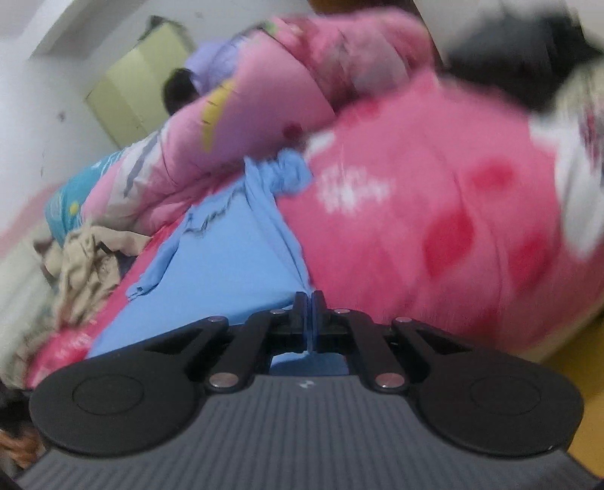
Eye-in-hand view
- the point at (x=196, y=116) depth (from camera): 23.6 in
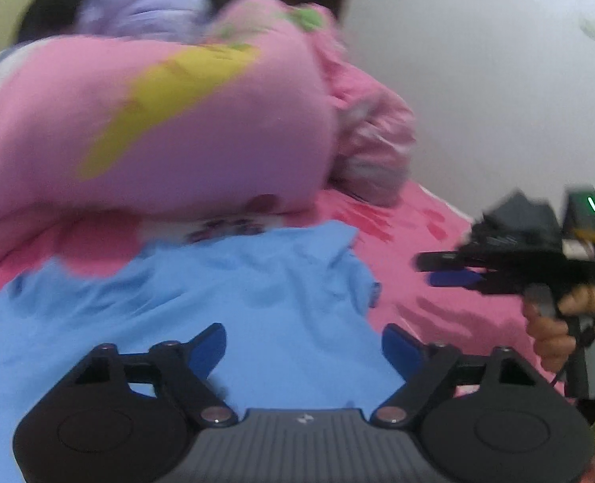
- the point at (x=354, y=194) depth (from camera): 19.9 in
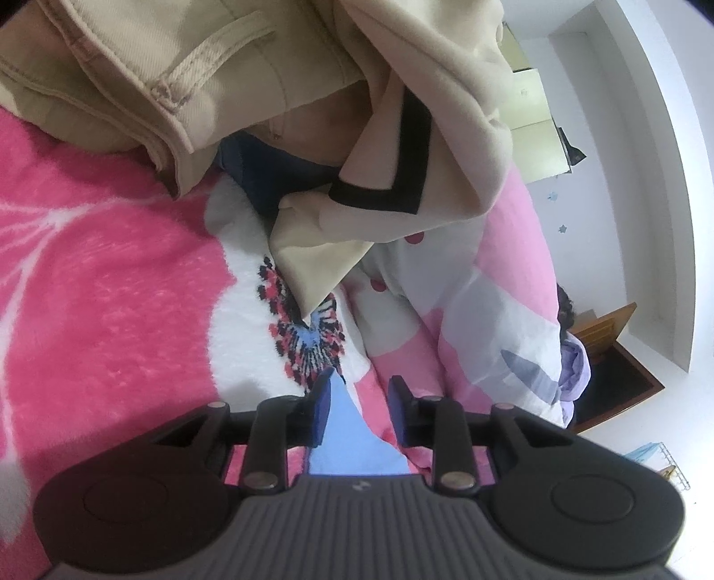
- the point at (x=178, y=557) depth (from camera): 1.4 in
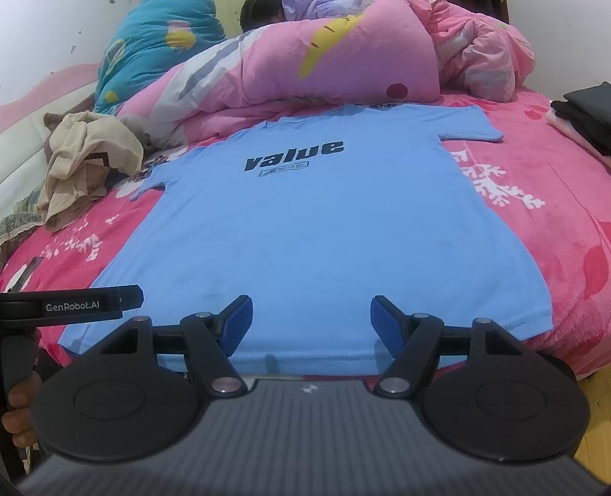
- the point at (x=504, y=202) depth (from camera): 9.6 in
